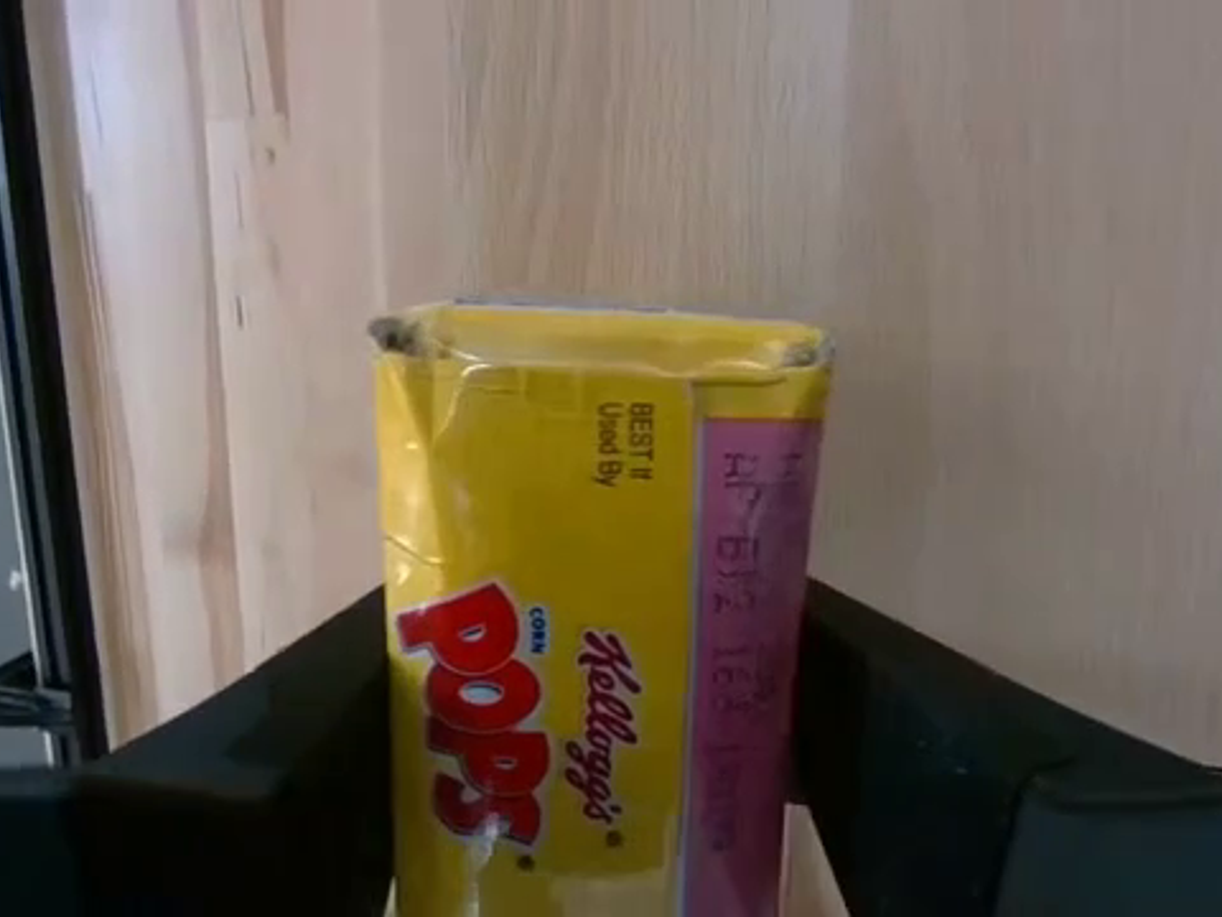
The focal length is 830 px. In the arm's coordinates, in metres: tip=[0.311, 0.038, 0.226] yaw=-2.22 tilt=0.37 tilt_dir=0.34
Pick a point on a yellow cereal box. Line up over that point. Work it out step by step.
Yellow cereal box: at (599, 431)
Spot straight below the gripper: (611, 609)
Error right in the picture: about 0.006 m
Error up in the picture: about 0.027 m
Picture right, in the arm's axes = (cos(yaw), sin(yaw)) = (cos(-2.22), sin(-2.22)) = (-0.605, -0.797)
Picture up, in the arm's axes = (-sin(yaw), cos(yaw)) = (0.797, -0.605)
Move = error right * picture right + error up * picture up = 0.006 * (-0.605, -0.797) + 0.027 * (0.797, -0.605) = (0.018, -0.021) m
New position = tip + move = (0.311, 0.038) + (0.018, -0.021) = (0.329, 0.017) m
Distance to move = sqrt(0.018^2 + (-0.021)^2) = 0.028 m
Lined up before moving (within 0.02 m)? 0.028 >= 0.02, so no
